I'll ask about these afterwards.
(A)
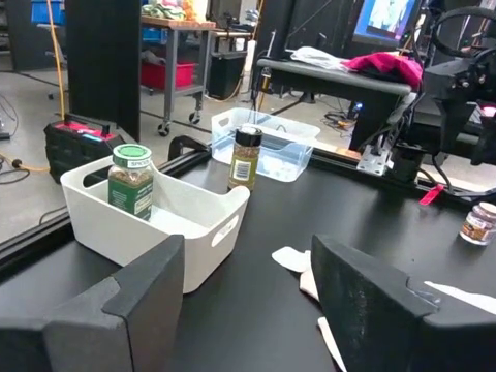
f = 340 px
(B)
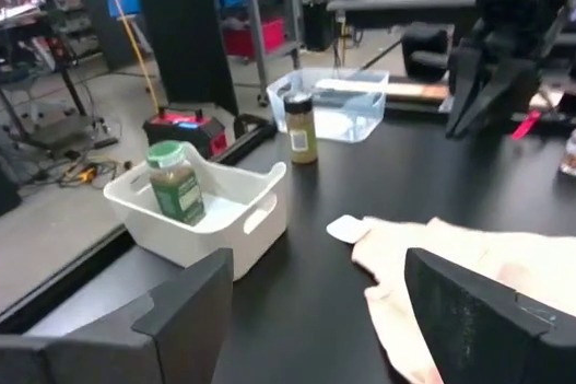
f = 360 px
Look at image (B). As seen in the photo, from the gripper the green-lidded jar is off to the left.
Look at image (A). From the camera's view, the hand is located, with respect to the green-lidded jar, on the right.
